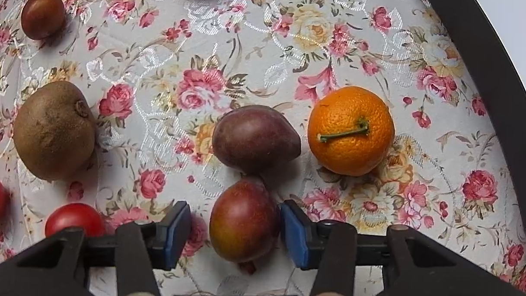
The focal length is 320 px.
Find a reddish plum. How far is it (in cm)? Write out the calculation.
Location: (244, 221)
Endpoints: (215, 251), (271, 197)
Span in pixels = sqrt((271 - 215)^2 + (251 - 197)^2) = 78 px
True span ≈ 3.2 cm
Depth = focal length * true span / span in pixels = 320 * 3.2 / 78 = 13.1 cm
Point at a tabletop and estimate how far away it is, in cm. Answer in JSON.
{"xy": [272, 33], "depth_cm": 18.6}
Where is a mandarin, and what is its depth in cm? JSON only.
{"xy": [350, 131], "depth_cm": 13.5}
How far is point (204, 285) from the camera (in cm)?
16.0
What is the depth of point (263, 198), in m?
0.128
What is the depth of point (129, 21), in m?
0.202
